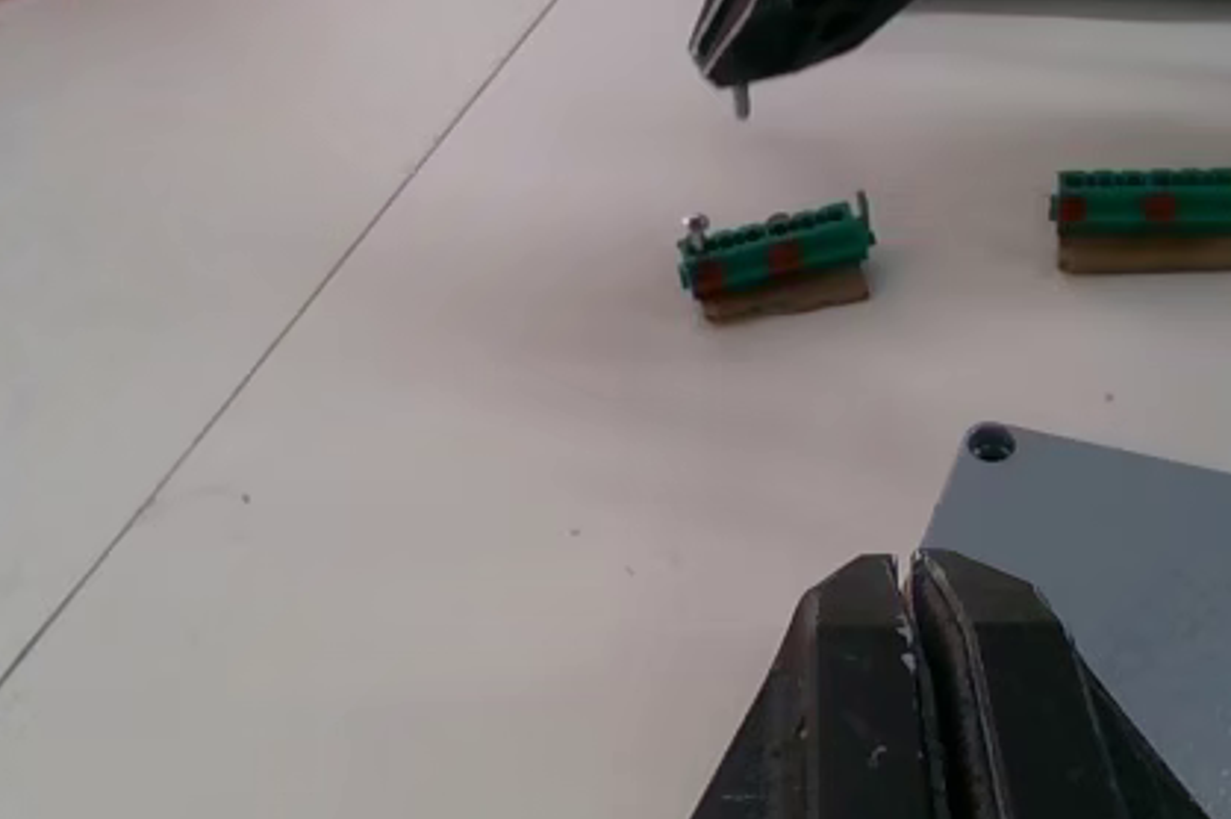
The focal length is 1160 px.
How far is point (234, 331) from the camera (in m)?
0.296
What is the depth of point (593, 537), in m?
0.243
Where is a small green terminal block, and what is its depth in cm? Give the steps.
Location: (1123, 222)
Opposite edges: (1153, 171), (1158, 268)
Size in the image = √((1158 − 1153)² + (268 − 171)²) = 97 px
Actual size ≈ 2.3 cm
Distance from the camera = focal length × actual size / size in the image = 1160 × 2.3 / 97 = 27.5 cm
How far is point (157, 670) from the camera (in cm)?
23.5
